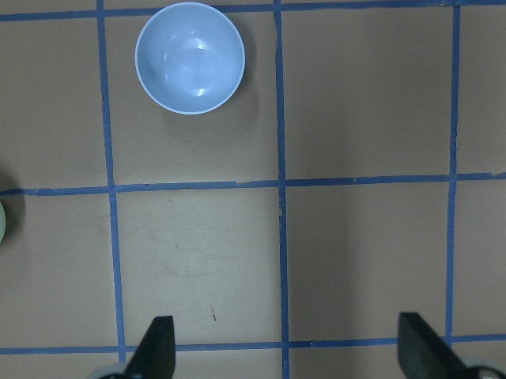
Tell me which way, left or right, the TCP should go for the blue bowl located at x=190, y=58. My answer: left.
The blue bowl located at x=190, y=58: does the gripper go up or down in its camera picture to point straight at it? Needs to go up.
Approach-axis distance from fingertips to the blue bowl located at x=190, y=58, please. 36 cm or so.
